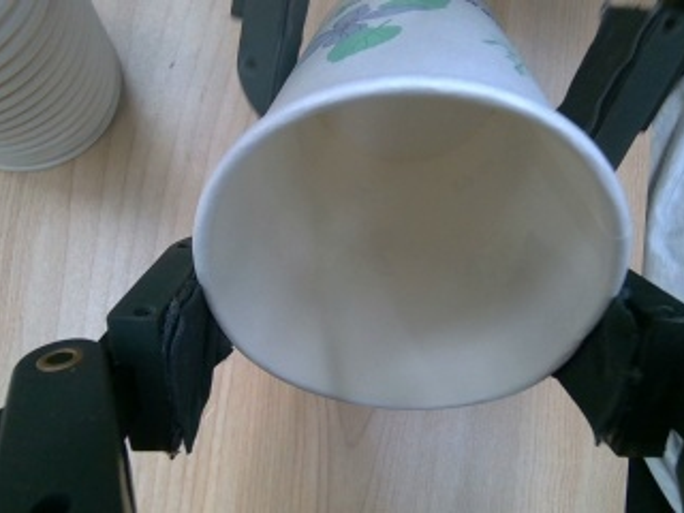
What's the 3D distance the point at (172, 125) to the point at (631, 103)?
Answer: 6.1 inches
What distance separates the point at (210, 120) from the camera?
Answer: 7.2 inches
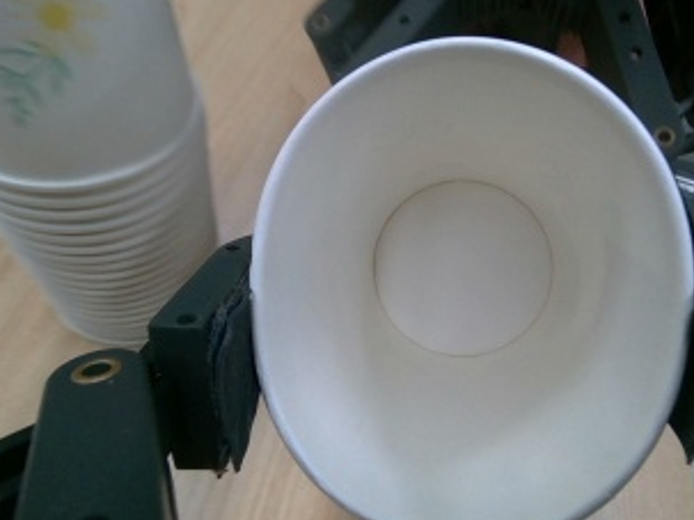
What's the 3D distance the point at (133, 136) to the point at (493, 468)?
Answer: 4.8 inches
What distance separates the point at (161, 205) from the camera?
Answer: 6.4 inches
